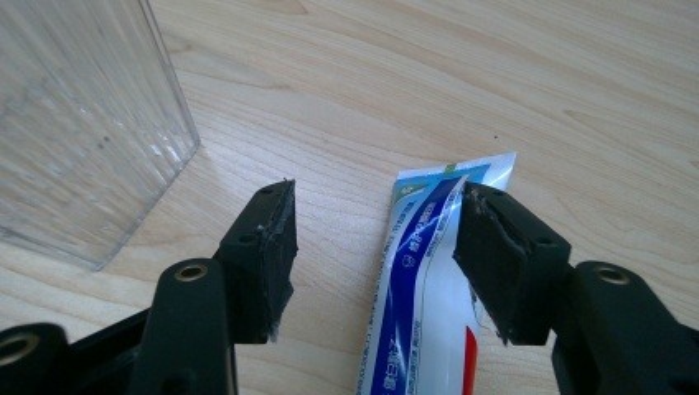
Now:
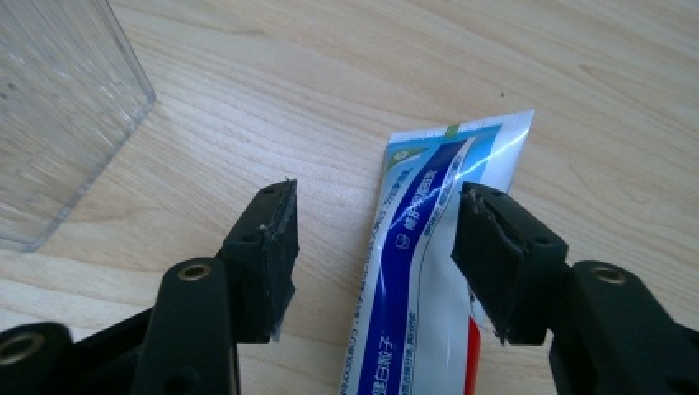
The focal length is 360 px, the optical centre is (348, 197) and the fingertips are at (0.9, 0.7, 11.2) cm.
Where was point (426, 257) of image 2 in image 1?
[429, 274]
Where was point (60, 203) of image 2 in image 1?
[122, 230]
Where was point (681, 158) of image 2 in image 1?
[659, 191]
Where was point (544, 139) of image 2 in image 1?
[533, 175]
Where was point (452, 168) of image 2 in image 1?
[449, 200]
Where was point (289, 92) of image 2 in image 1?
[311, 137]
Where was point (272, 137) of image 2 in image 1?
[297, 175]
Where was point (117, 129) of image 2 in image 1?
[169, 168]
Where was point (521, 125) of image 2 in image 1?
[506, 165]
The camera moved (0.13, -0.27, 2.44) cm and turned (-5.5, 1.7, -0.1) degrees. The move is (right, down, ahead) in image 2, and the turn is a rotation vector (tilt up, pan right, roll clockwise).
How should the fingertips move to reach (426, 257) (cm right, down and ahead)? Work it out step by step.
Same point in image 1: (429, 274)
Lens distortion: small
With the camera's turn undone = (429, 274) rotated by (5.5, -1.7, 0.1) degrees = (417, 238)
Disparity in y = 238 − 257 = -19 px
Pixels from centre = 238 − 197 = 41 px
Depth = (focal length × move down − pixels from centre × move ahead) ÷ disparity = (360 × (-0.27) − 41 × 2.44) ÷ (-19) = (-97.2 − 100.04) ÷ (-19) = -197.24 ÷ (-19) = 10.4 cm
Right of the camera = (x − centre x) × depth ÷ focal length = (426 − 348) × 10.4 ÷ 360 = 2.3 cm
Down from the camera = (y − centre y) × depth ÷ focal length = (257 − 197) × 10.4 ÷ 360 = 1.7 cm
Offset = (right, down, depth) − fingertips = (2.3, 1.7, 10.4) − (0.9, 0.7, 11.2) = (1.4, 1.0, -0.8) cm
Between the fingers? yes
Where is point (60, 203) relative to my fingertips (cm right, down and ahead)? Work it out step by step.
Same point in image 1: (122, 230)
Lens distortion: small
With the camera's turn undone = (122, 230) rotated by (5.5, -1.7, 0.1) degrees = (108, 195)
Disparity in x = 108 − 60 = 48 px
Pixels from centre = 108 − 348 = -240 px
Depth = (focal length × move right − pixels from centre × move ahead) ÷ disparity = (360 × 0.13 − (-240) × 2.44) ÷ 48 = (46.8 − (-585.6)) ÷ 48 = 632.4 ÷ 48 = 13.2 cm
Right of the camera = (x − centre x) × depth ÷ focal length = (60 − 348) × 13.2 ÷ 360 = -10.6 cm
Down from the camera = (y − centre y) × depth ÷ focal length = (203 − 197) × 13.2 ÷ 360 = 0.2 cm
Offset = (right, down, depth) − fingertips = (-10.6, 0.2, 13.2) − (0.9, 0.7, 11.2) = (-11.5, -0.5, 2.0) cm
Between the fingers? no
